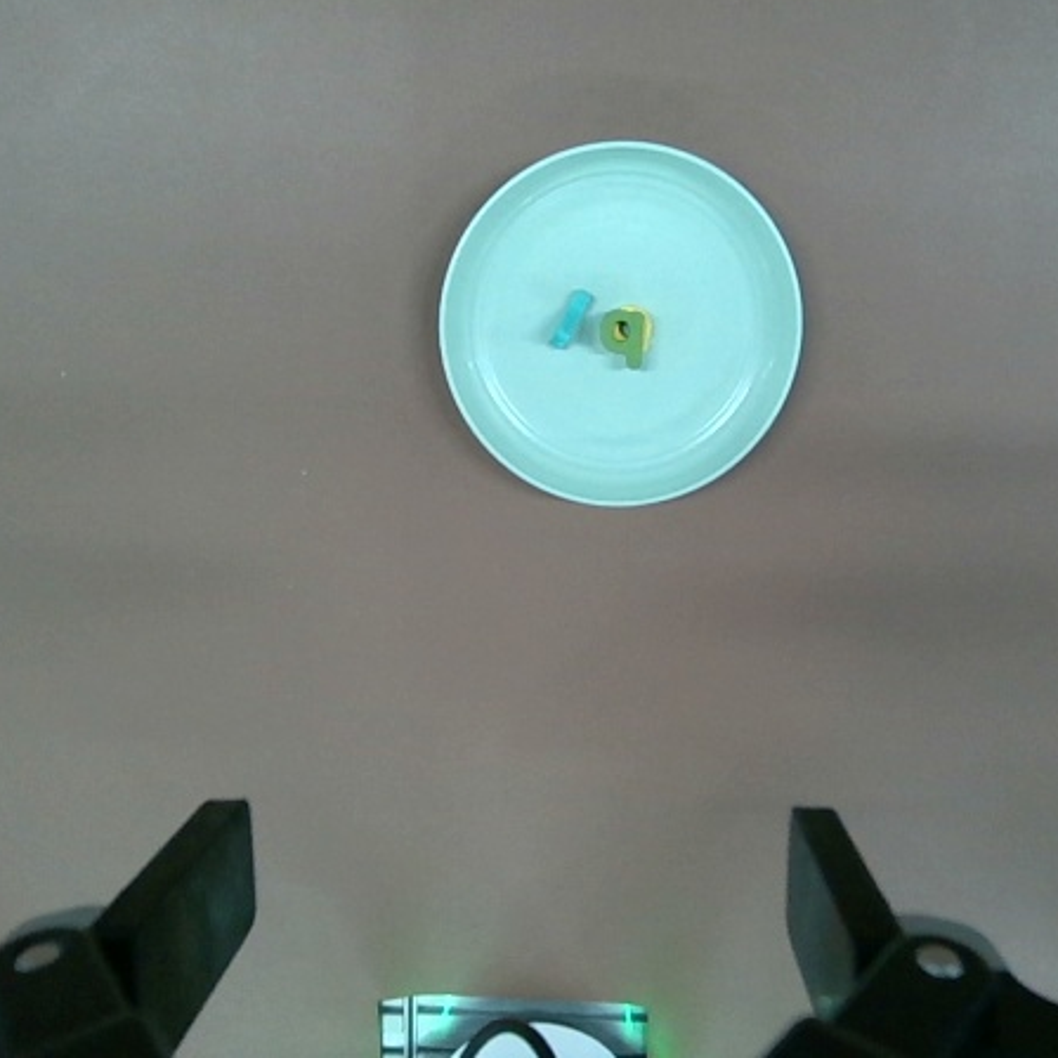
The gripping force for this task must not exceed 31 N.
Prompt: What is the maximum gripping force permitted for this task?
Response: The maximum permitted gripping force is 31 N.

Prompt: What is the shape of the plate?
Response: The plate is circular.

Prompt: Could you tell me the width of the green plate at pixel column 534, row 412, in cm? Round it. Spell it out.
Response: Twenty centimetres

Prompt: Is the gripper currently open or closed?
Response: The gripper is open.

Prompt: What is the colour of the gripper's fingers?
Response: Black.

